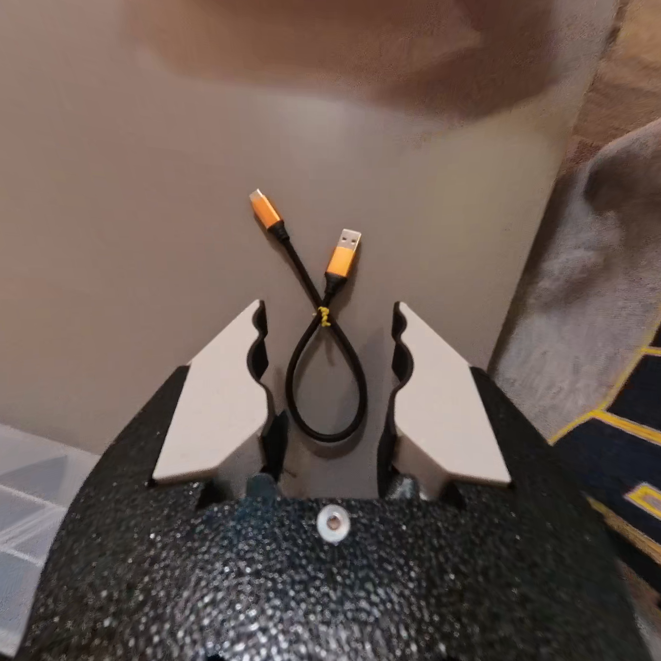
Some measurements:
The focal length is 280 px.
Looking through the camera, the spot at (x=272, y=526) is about 49 mm away.
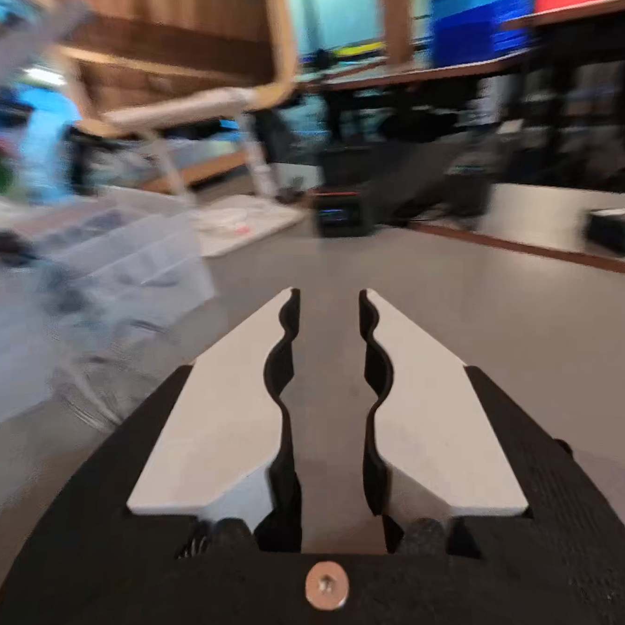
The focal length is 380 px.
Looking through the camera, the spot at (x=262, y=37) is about 450 mm away.
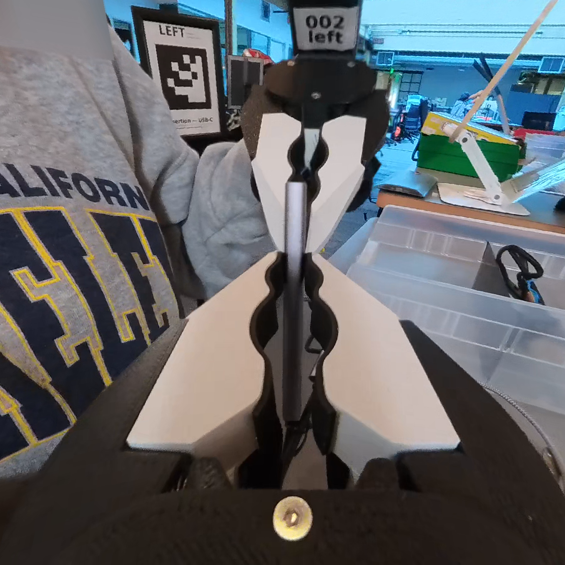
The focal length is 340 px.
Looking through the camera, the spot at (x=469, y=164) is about 1000 mm away.
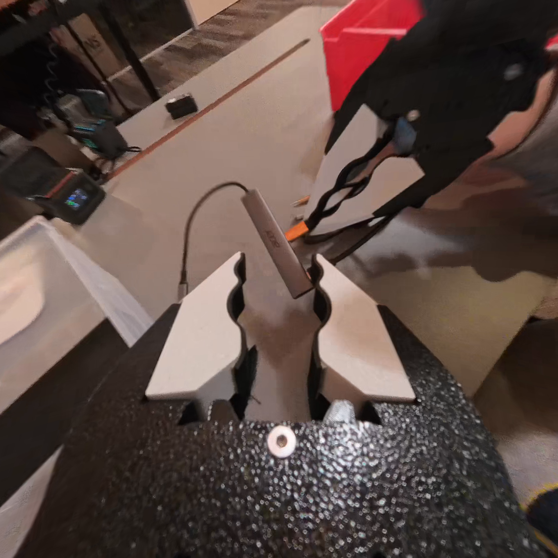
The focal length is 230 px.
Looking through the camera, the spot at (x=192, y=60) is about 2559 mm away.
